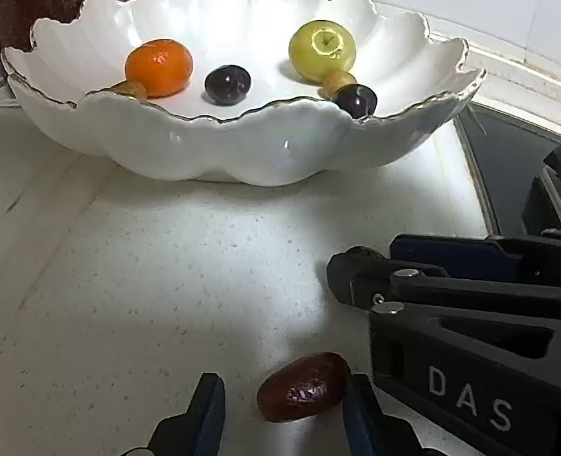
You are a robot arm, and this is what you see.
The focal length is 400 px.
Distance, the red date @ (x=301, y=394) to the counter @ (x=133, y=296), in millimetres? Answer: approx. 78 millimetres
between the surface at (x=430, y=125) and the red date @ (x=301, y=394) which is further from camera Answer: the surface at (x=430, y=125)
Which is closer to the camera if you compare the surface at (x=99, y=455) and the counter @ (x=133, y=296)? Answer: the surface at (x=99, y=455)
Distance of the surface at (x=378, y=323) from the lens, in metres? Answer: approx. 0.079 metres
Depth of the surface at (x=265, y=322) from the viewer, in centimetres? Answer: approx. 14.5 centimetres
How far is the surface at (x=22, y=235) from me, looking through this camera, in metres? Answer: approx. 0.168 metres
